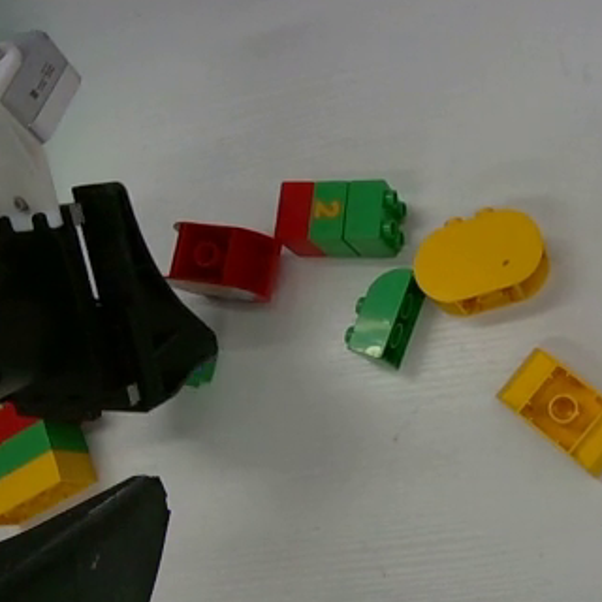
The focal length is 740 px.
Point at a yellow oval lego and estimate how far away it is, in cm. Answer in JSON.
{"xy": [478, 262], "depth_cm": 35.3}
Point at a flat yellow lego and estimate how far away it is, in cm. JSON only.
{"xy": [569, 412], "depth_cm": 34.9}
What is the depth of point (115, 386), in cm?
32.2
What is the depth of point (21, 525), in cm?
44.9
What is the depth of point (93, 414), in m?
0.340
